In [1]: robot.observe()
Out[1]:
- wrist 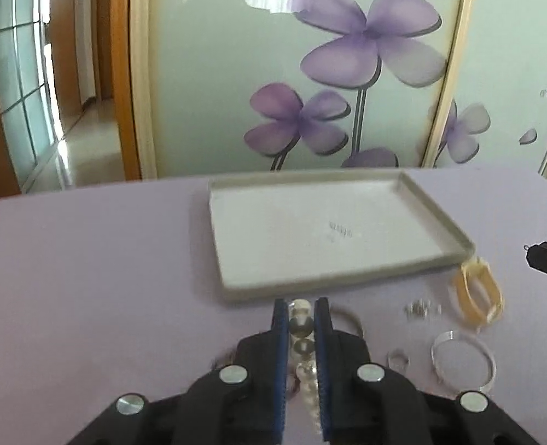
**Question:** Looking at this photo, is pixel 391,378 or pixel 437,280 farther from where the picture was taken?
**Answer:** pixel 437,280

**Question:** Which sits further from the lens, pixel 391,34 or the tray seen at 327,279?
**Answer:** pixel 391,34

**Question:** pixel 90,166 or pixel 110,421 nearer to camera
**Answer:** pixel 110,421

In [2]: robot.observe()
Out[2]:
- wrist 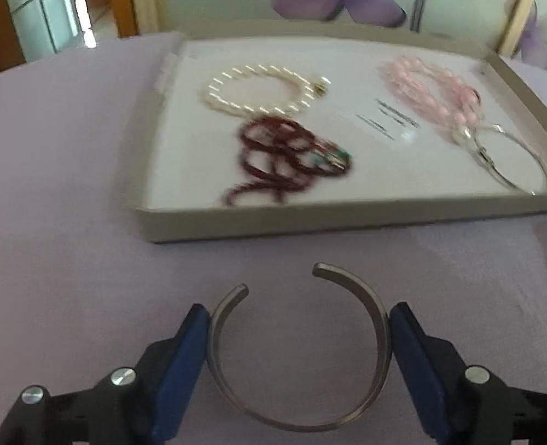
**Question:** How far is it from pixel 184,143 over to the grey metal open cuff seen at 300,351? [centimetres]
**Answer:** 12.9

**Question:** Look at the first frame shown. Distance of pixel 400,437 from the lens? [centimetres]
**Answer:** 4.9

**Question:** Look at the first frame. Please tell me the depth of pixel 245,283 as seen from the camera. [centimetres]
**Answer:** 32.9

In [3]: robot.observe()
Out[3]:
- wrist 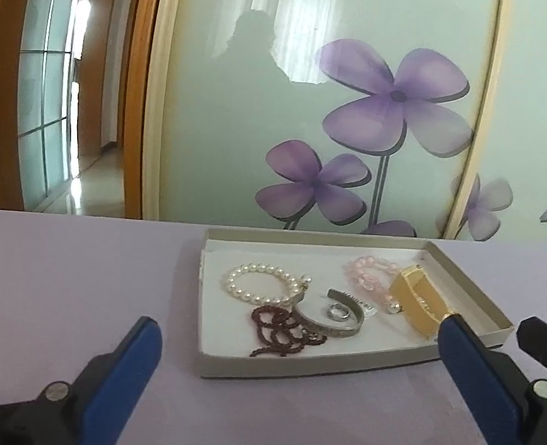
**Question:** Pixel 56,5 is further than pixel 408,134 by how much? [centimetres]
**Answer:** 75.3

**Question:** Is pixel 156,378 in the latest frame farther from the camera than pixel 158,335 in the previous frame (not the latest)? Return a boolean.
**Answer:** True

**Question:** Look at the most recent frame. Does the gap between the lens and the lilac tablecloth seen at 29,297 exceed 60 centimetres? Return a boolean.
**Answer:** False

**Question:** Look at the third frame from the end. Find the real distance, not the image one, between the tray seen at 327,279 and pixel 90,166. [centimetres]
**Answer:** 232.9

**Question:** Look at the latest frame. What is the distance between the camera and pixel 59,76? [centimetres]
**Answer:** 190.2

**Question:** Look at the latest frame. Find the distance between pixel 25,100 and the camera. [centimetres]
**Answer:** 148.8

